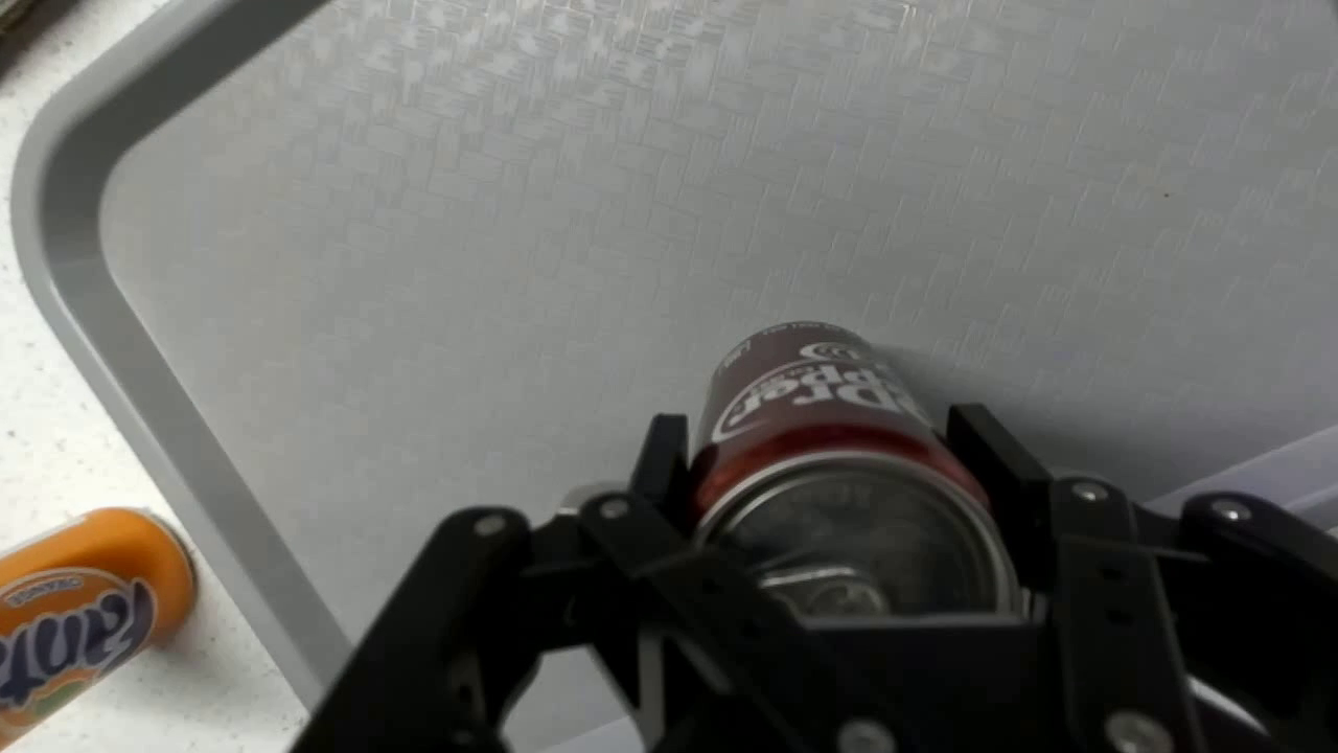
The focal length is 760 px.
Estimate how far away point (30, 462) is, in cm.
30.4
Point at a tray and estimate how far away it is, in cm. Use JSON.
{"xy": [415, 233], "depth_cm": 25.7}
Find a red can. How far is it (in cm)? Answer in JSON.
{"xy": [838, 500], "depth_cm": 12.7}
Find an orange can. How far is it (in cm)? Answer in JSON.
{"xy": [99, 576], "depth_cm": 26.7}
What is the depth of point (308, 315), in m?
0.270
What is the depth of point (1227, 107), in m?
0.213
